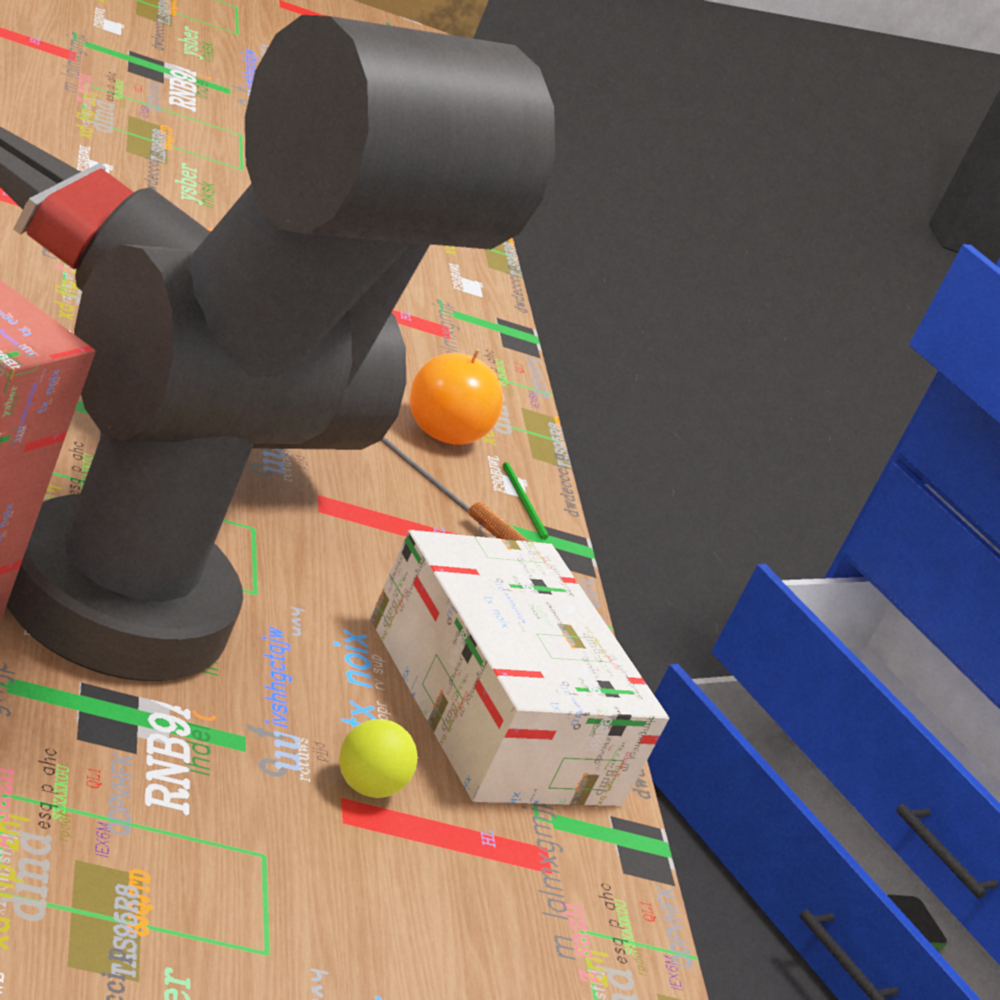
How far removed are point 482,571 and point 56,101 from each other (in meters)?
0.679

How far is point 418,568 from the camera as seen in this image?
4.277ft

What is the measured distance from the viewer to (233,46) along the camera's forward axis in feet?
6.696

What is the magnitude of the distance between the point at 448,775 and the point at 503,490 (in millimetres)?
334

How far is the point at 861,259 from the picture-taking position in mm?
4171

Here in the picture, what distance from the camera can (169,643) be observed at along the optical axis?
1199mm

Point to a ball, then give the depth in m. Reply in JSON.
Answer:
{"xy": [378, 758], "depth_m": 1.179}

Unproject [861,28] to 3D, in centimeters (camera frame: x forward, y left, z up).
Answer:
(558.2, -85.9, 112.1)

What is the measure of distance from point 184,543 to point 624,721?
25.0 centimetres

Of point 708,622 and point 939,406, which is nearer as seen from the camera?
point 939,406

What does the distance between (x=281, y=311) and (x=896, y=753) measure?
4.329ft

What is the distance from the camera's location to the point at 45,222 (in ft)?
4.496

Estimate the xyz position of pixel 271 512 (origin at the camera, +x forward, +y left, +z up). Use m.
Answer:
(1.404, 0.137, -0.007)

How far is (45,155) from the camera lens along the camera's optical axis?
1419 mm

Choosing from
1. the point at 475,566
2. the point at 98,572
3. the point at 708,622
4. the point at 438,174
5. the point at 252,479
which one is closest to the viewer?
the point at 438,174

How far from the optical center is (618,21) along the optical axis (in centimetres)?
484.0

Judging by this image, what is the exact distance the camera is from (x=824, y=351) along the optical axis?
3.726 metres

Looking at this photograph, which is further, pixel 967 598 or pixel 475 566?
pixel 967 598
